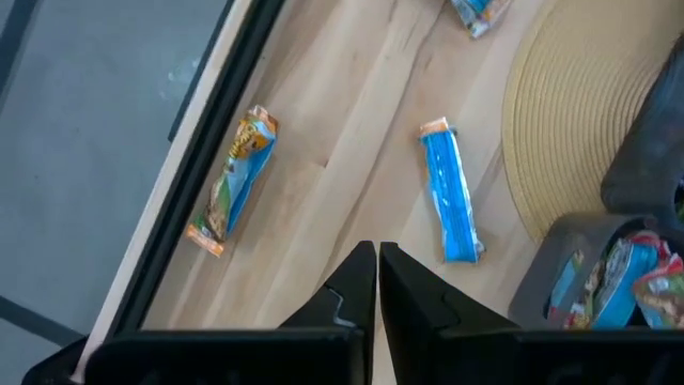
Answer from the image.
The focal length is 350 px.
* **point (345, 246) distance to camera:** 31.8 centimetres.
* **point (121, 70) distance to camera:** 116.8 centimetres.
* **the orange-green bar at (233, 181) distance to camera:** 29.4 centimetres.
